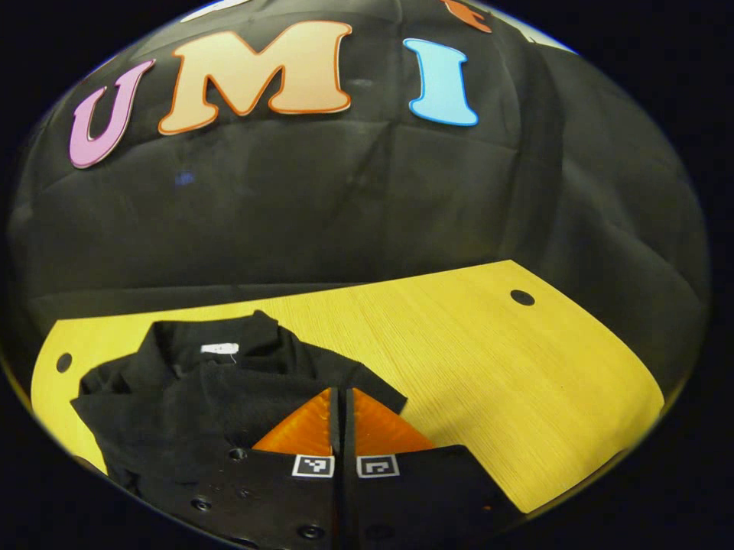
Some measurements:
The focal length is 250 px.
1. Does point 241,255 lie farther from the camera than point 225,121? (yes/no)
yes
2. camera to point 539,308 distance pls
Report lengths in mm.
355 mm
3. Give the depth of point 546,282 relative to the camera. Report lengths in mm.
444 mm
